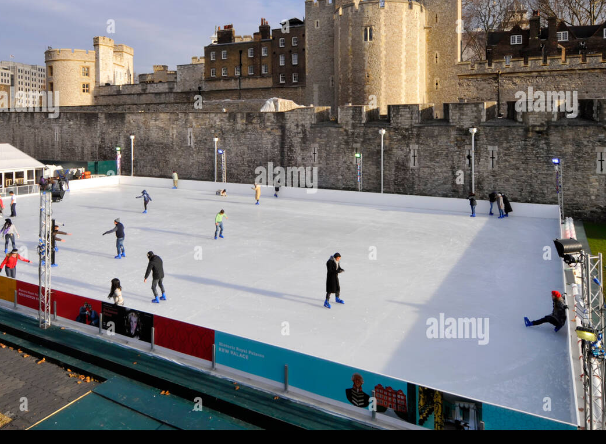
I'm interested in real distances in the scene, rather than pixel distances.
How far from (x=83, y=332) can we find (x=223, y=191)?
15.8m

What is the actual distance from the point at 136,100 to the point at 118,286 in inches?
1583

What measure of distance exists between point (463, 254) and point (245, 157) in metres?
17.8

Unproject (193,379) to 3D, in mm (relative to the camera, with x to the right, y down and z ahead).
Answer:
(-1591, 2275, 7451)

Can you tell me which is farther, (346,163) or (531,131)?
(346,163)

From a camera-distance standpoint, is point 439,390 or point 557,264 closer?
point 439,390

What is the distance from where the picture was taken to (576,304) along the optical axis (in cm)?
801

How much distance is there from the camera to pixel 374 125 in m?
25.4

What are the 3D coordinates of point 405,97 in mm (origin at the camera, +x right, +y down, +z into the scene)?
(6374, -7737, 31885)

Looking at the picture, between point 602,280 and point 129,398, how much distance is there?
1108 centimetres

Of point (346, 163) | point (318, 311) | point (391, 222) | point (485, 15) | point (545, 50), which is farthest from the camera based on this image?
point (485, 15)

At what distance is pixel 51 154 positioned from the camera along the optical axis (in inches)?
1456

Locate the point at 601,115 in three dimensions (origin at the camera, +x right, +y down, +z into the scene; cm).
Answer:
(1177, -420, 2050)

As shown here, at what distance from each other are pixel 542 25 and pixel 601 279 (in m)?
37.3

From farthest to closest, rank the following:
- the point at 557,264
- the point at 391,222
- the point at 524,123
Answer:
the point at 524,123 > the point at 391,222 > the point at 557,264

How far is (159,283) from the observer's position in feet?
32.9

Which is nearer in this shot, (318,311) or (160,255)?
(318,311)

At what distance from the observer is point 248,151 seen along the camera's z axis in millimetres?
29278

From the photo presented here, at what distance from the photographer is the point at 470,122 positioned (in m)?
23.1

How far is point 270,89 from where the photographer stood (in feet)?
139

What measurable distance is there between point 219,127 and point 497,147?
15.6 meters

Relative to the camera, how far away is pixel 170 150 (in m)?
32.1

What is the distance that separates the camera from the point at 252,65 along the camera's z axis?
46334 mm
